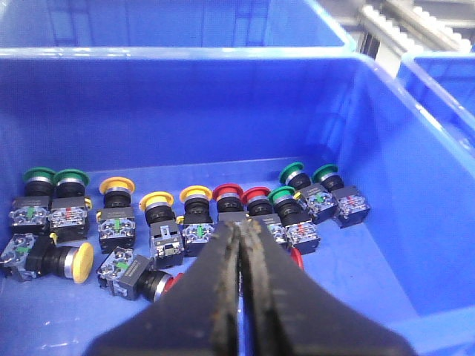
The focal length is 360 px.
Tell me how long the yellow cap at (83, 259) is, end to end. [centimeters] A rough figure will do. Leave out the unit. 4
